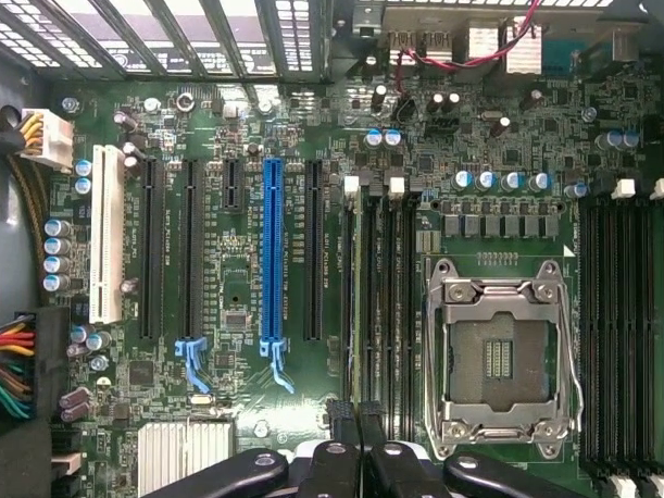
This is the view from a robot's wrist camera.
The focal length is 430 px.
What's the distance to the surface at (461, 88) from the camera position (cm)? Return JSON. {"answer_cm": 22.8}
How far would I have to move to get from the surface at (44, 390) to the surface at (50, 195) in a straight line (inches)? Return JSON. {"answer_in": 3.9}
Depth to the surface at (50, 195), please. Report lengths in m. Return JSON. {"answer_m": 0.221}
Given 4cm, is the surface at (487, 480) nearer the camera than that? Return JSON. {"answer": false}
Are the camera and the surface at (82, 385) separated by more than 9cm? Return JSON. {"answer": true}
